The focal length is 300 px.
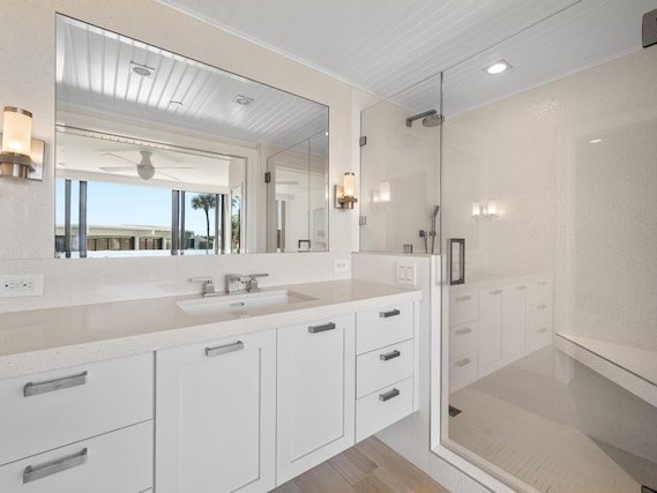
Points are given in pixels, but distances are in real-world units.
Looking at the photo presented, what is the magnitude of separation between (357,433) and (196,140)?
5.69ft

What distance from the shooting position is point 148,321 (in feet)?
3.59

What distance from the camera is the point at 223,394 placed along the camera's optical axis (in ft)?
3.58

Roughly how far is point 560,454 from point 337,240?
1654 millimetres

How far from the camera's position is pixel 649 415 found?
1.10 meters

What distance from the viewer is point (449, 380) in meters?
1.74

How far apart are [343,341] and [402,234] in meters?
0.93

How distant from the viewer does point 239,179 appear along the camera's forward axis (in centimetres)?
182

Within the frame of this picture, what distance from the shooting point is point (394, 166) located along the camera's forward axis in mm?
2198

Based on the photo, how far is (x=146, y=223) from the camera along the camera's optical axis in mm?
1563

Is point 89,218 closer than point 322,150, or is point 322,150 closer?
point 89,218

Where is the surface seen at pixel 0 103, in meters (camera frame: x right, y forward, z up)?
(-1.28, 1.25, 0.56)

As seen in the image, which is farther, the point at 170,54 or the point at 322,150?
the point at 322,150

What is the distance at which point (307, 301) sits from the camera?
1439 millimetres

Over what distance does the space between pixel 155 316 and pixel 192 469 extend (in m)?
0.53

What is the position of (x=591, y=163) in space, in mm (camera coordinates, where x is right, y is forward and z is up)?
(1122, 1248, 354)

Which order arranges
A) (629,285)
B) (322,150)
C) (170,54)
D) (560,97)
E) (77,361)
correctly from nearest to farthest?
(77,361)
(629,285)
(560,97)
(170,54)
(322,150)

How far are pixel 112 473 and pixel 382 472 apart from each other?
4.42 feet

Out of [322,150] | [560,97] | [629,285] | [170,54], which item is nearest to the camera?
[629,285]

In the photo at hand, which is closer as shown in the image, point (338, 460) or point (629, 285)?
point (629, 285)

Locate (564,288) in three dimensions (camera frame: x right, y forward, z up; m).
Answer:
(1.07, 1.34, -0.19)

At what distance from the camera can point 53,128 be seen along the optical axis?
135 centimetres

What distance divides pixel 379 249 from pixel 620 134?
140cm
